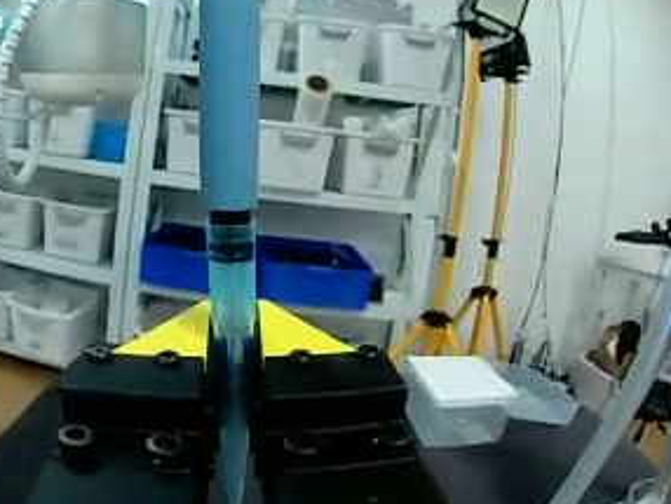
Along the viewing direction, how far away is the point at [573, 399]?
1.9 ft
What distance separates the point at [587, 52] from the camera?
8.0 ft
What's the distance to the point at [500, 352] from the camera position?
7.1 ft
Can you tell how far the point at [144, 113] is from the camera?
5.4 ft
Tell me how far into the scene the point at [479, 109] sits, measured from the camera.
7.7 ft
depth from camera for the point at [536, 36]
7.7 ft
